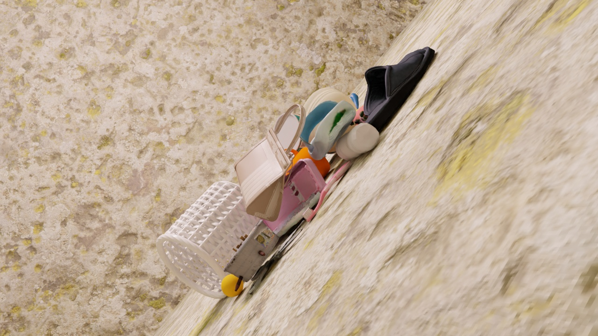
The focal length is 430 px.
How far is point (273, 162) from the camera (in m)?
0.772
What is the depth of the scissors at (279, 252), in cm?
69.2
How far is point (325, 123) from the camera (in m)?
0.919
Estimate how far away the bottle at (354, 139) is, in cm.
71.4
